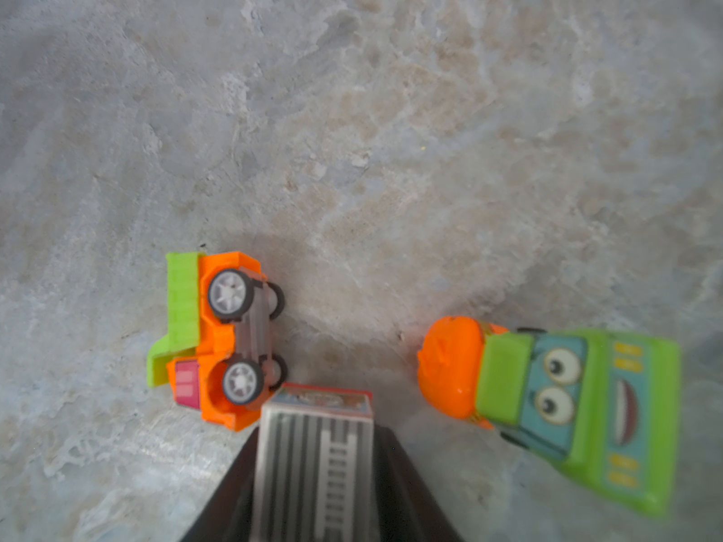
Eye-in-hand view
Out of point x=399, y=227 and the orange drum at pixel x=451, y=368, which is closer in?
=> orange drum at pixel x=451, y=368
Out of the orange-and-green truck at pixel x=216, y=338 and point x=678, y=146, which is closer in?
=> orange-and-green truck at pixel x=216, y=338
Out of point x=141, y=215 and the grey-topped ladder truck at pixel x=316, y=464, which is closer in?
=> grey-topped ladder truck at pixel x=316, y=464
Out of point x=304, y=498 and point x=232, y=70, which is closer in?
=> point x=304, y=498
